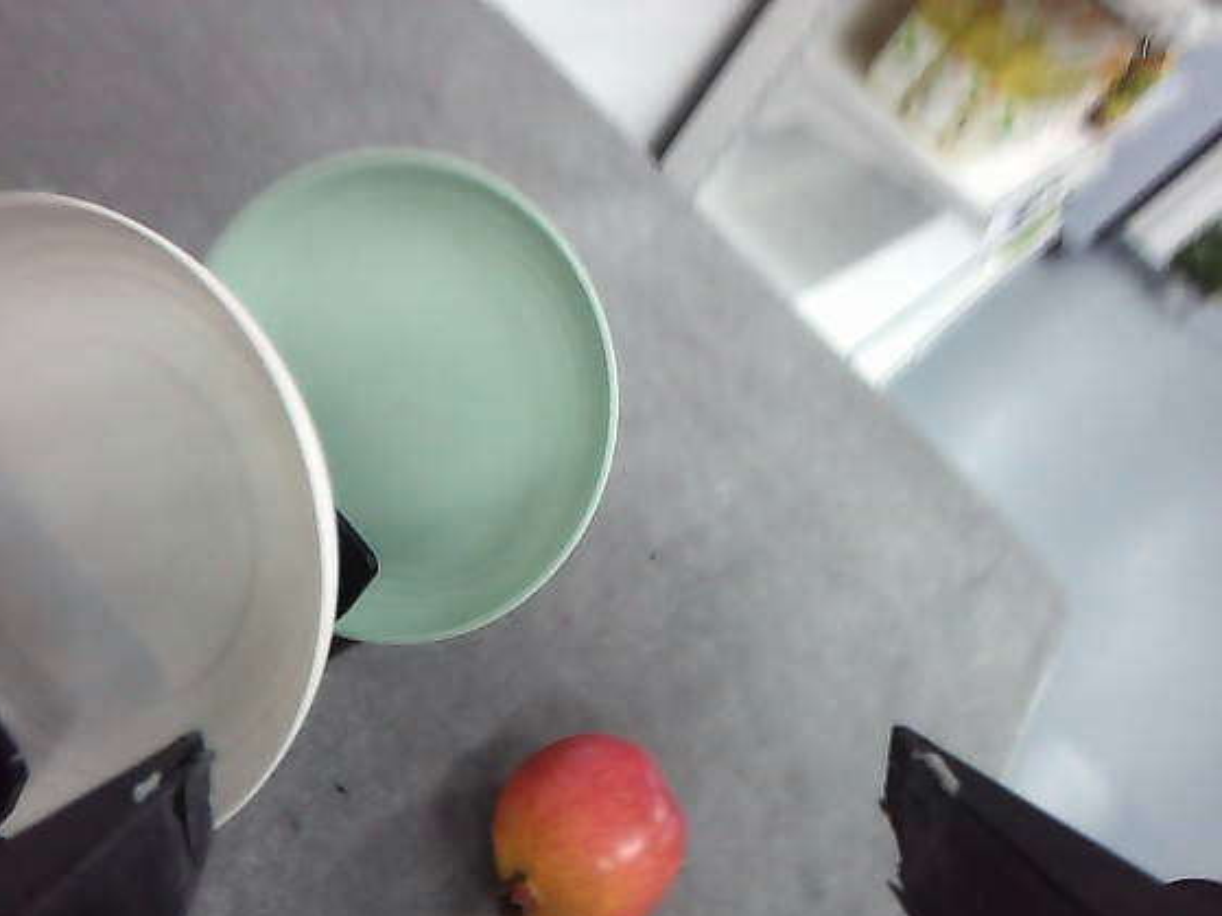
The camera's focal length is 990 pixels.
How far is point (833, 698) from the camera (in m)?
0.61
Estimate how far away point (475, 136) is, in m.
0.78
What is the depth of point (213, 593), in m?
0.32
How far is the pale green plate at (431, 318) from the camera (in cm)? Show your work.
Real size ≈ 19.6 cm
Edges: (357, 153), (518, 602)
Size in the image = √((518 − 357)² + (602 − 153)²) = 477 px
Depth = focal length × real size ÷ size in the image = 990 × 19.6 ÷ 477 = 40.7 cm
